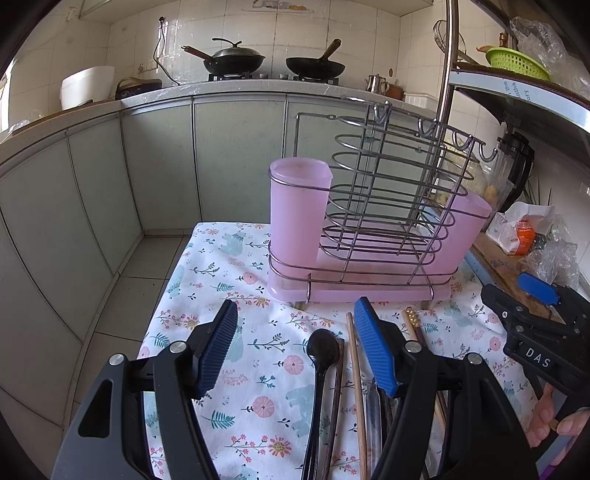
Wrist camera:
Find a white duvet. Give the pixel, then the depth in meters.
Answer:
No white duvet visible
